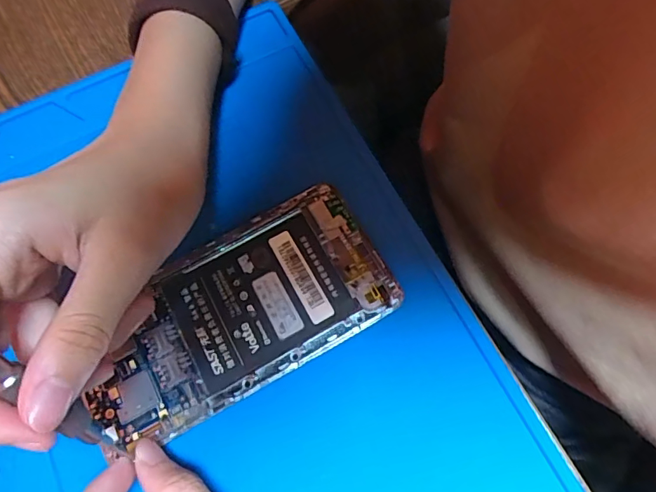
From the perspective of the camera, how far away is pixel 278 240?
22.2cm

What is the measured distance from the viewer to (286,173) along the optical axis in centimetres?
24.4

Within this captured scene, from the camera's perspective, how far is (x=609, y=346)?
0.31m

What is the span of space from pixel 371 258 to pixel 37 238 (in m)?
0.13

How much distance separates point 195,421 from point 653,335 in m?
0.27

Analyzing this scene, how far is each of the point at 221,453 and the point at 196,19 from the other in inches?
7.48

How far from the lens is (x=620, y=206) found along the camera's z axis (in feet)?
0.86

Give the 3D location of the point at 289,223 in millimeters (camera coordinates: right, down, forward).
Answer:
(-18, -11, 224)

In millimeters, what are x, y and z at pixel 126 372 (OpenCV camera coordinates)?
(-86, 54, 201)

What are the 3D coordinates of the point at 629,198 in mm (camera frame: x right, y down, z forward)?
(162, -25, 255)

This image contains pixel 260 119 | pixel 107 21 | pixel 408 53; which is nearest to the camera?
pixel 260 119

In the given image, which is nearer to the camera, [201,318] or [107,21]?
[201,318]

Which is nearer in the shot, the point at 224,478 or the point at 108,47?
the point at 224,478

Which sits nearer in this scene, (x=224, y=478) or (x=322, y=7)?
(x=224, y=478)

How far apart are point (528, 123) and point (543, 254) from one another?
0.09 metres

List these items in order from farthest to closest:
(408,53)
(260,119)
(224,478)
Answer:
(408,53) > (260,119) > (224,478)

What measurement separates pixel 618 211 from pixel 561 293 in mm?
81

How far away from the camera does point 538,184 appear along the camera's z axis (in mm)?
304

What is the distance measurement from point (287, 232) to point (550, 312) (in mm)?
219

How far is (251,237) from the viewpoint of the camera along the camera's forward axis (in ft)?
0.73

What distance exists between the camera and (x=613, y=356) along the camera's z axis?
1.005 feet

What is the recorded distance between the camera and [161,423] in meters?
0.19

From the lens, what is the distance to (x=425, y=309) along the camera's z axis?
0.693 ft
